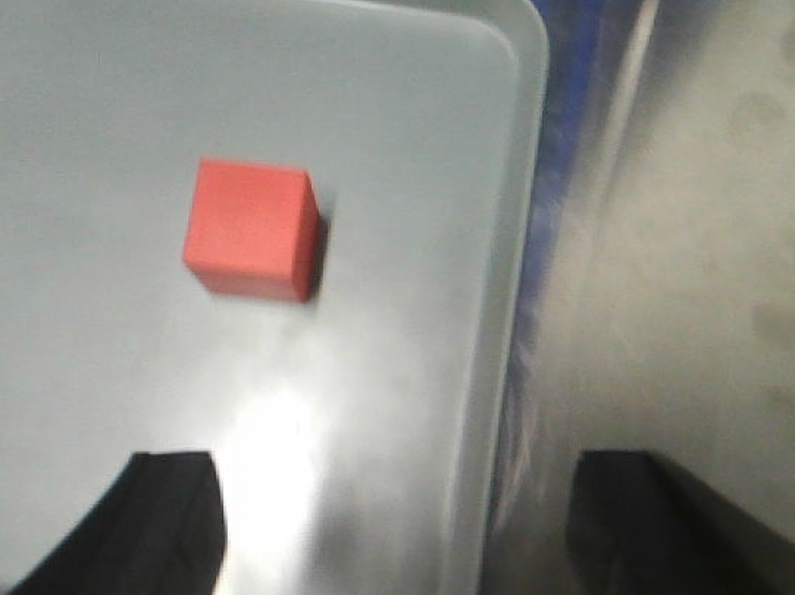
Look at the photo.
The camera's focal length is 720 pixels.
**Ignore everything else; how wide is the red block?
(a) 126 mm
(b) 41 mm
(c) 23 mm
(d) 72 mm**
b

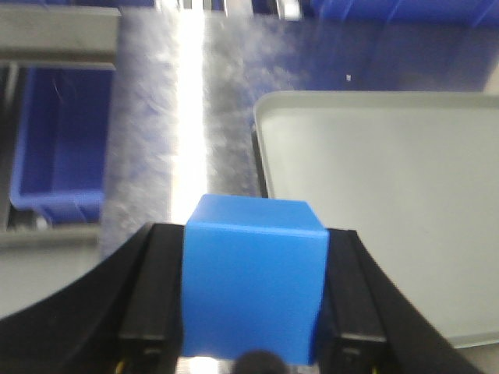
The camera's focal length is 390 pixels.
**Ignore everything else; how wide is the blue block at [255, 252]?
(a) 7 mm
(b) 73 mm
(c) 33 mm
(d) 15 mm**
c

